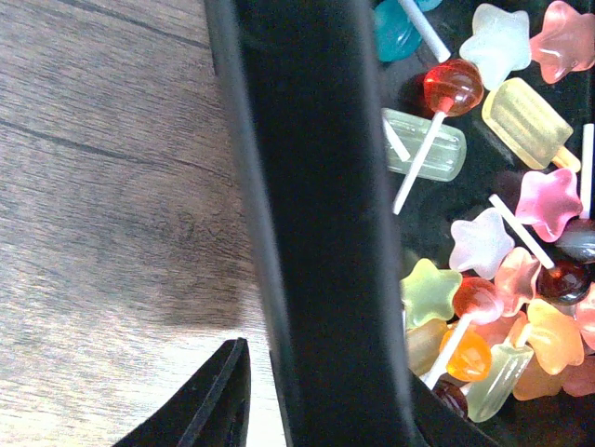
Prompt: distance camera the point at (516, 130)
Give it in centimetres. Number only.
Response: 10.9

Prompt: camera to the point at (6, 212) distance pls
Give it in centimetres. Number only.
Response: 9.1

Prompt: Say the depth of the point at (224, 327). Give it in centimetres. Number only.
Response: 10.7

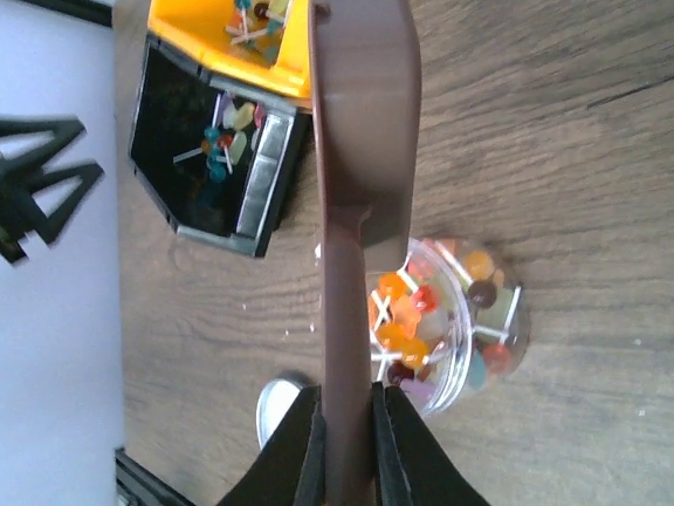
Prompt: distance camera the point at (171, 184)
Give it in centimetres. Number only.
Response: 40.4

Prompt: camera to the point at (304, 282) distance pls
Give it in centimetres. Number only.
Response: 34.9

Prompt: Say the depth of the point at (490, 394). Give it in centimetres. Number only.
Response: 23.2

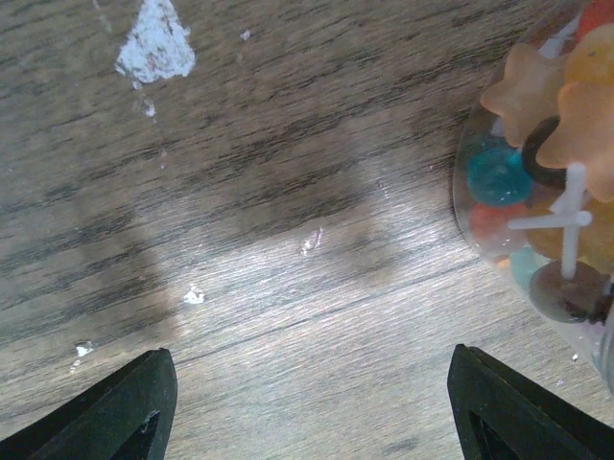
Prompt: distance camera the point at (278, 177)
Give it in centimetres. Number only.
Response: 8.7

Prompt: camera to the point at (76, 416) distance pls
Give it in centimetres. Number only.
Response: 6.0

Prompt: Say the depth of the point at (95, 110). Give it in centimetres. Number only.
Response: 7.2

